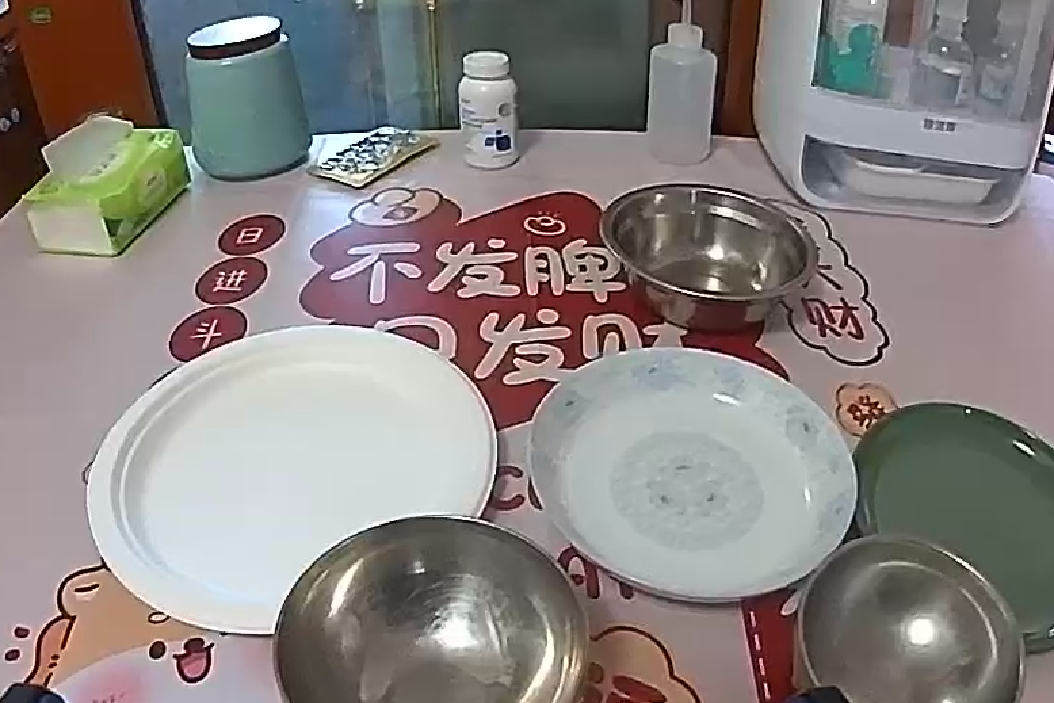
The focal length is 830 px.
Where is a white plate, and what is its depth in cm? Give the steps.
Position in the image: (287, 440)
Opposite edges: (108, 566), (457, 368)
Apparent size = sqrt((457 - 108)**2 + (566 - 368)**2) = 401 px
Actual size ~ 23.0 cm
Distance from the camera = focal length * actual size / apparent size = 830 * 23.0 / 401 = 47.6 cm
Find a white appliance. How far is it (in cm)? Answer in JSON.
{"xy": [928, 129], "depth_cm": 54.8}
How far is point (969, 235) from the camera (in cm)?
61.3
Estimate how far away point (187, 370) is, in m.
0.518
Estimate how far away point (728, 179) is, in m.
0.688
